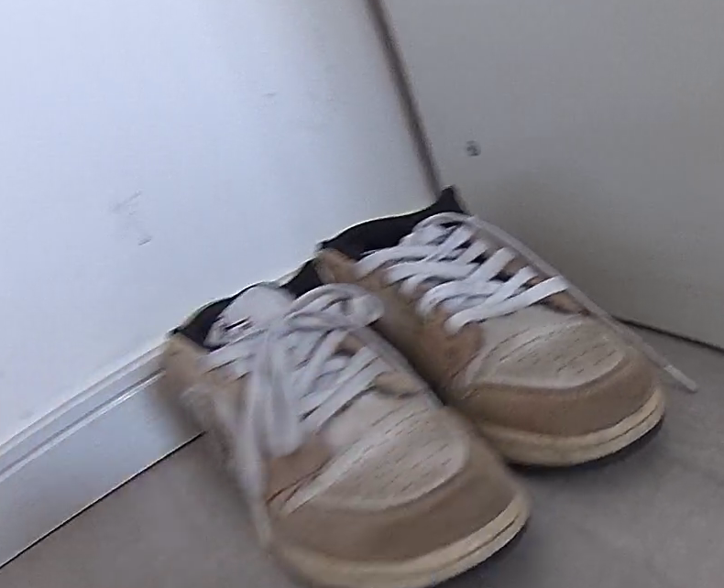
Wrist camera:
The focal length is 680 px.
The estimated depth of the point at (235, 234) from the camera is 0.462 metres.
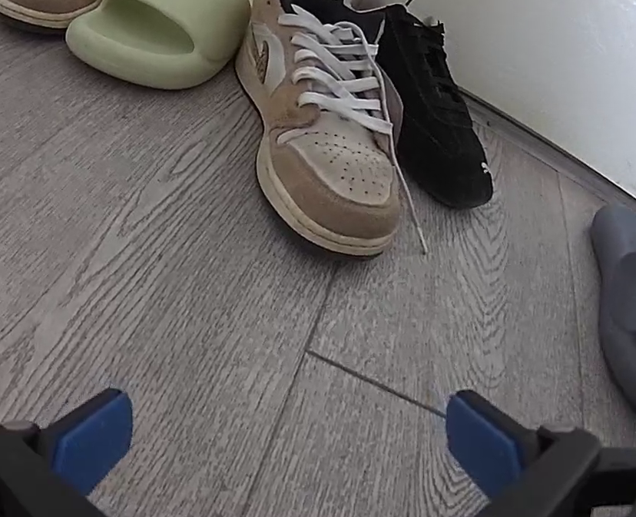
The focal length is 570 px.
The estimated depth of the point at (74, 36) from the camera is 0.380 metres.
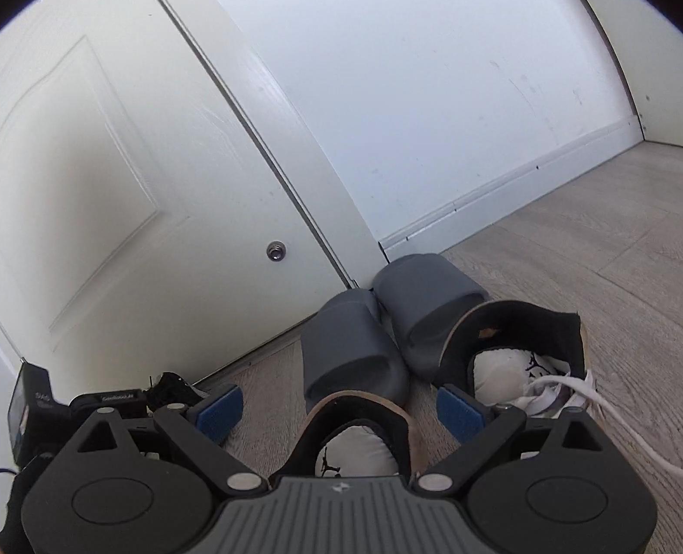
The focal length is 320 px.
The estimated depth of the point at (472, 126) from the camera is 0.487 metres.
